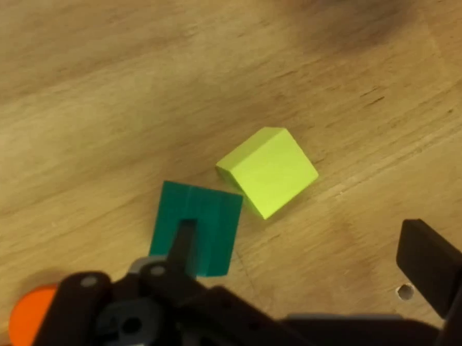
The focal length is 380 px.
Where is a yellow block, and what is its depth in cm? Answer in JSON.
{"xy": [274, 173], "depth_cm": 17.5}
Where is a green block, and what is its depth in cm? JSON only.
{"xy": [217, 227], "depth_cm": 16.2}
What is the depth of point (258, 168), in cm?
17.4
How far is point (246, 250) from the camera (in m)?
0.205
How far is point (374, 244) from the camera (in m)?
0.218
